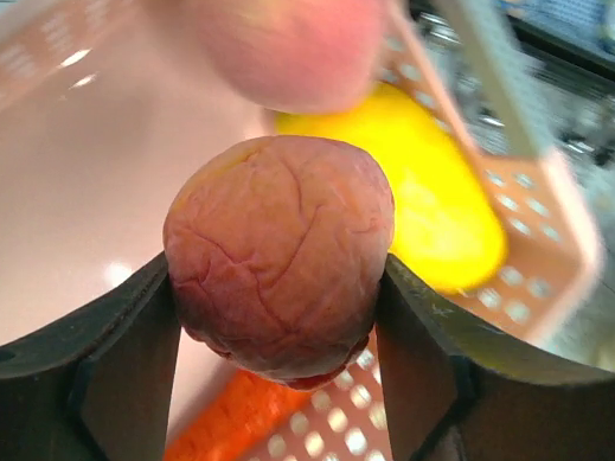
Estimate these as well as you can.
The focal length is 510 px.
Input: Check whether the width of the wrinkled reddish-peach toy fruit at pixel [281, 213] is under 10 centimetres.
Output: Yes.
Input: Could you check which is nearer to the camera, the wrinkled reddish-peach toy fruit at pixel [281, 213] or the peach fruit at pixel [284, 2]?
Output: The wrinkled reddish-peach toy fruit.
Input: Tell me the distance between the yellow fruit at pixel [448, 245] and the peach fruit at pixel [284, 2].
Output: 12.6 centimetres.
